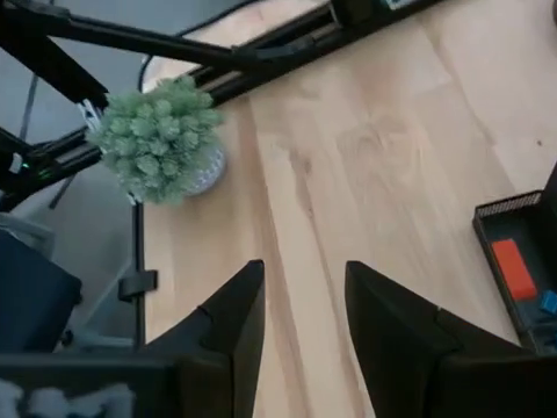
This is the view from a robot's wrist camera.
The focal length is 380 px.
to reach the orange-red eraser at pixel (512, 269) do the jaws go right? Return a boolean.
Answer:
true
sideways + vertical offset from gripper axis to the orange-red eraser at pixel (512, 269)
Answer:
right: 7.5 inches, down: 3.8 inches
